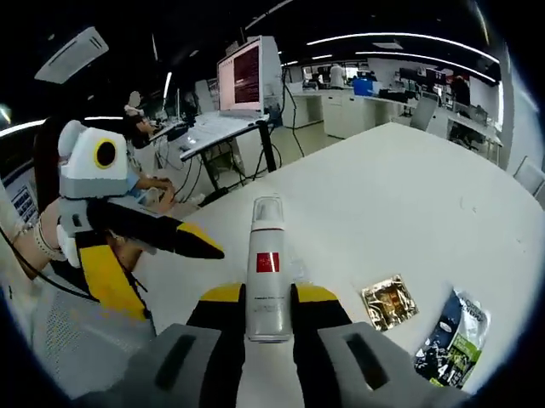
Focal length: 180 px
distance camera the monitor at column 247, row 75 About 426 mm from the camera.
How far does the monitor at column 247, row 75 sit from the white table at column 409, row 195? Around 524 mm.
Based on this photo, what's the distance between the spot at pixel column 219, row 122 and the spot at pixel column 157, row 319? 572 mm or so.
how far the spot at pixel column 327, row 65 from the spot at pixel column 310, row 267 That's roughly 5836 mm.
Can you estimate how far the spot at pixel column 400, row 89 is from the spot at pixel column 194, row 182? Somewhere around 5307 mm.
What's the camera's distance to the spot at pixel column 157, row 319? About 189 mm from the camera.
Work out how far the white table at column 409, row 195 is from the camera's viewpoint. Around 291 mm.
